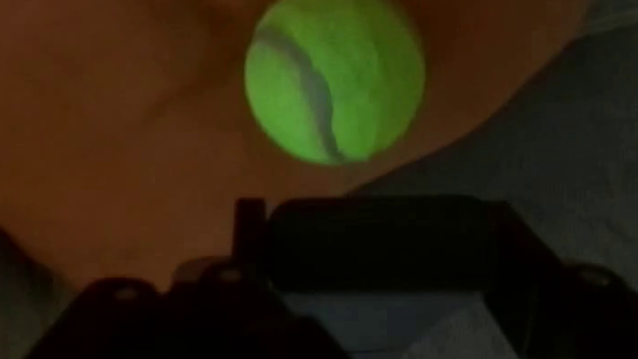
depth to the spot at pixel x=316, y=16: 208 mm
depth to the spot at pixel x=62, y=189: 269 mm
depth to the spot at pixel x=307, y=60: 207 mm
